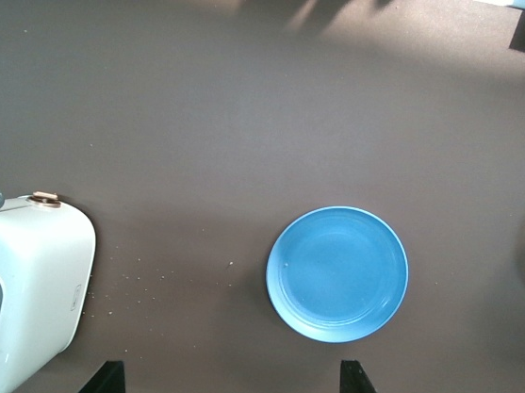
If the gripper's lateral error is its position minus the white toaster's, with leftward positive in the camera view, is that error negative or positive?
negative
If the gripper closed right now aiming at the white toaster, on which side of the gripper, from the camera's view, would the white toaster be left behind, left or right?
left
